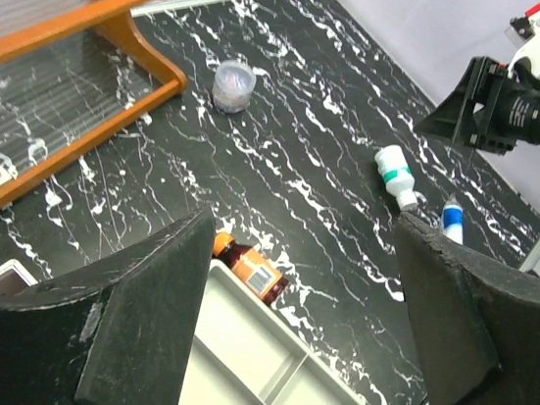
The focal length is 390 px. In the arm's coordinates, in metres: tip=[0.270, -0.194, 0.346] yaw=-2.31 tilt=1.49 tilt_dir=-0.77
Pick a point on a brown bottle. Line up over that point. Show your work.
Brown bottle: at (253, 270)
Where the gripper would land: (184, 357)
Error right in the picture: about 0.054 m
Error up in the picture: about 0.087 m
Picture right, in the arm's axes = (cos(yaw), sin(yaw)) = (cos(-2.31), sin(-2.31)) = (-0.674, -0.739)
Picture up, in the arm's axes = (-sin(yaw), cos(yaw)) = (0.739, -0.674)
Move = error right * picture right + error up * picture up = 0.054 * (-0.674, -0.739) + 0.087 * (0.739, -0.674) = (0.028, -0.099) m
Goal = tip + move = (0.270, -0.194) + (0.028, -0.099) = (0.298, -0.293) m
Length of the move = sqrt(0.028^2 + (-0.099)^2) = 0.103 m
Lined up to begin with (within 0.02 m)? 0.103 >= 0.02, so no
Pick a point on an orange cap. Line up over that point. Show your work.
Orange cap: at (225, 238)
Where the gripper would land: (184, 357)
Error right in the picture: about 0.020 m
Error up in the picture: about 0.122 m
Picture right, in the arm's axes = (cos(yaw), sin(yaw)) = (cos(-2.31), sin(-2.31)) = (-0.674, -0.739)
Picture up, in the arm's axes = (-sin(yaw), cos(yaw)) = (0.739, -0.674)
Move = error right * picture right + error up * picture up = 0.020 * (-0.674, -0.739) + 0.122 * (0.739, -0.674) = (0.077, -0.097) m
Goal = tip + move = (0.270, -0.194) + (0.077, -0.097) = (0.347, -0.291) m
Length of the move = sqrt(0.077^2 + (-0.097)^2) = 0.124 m
Lined up to begin with (within 0.02 m)? 0.124 >= 0.02, so no
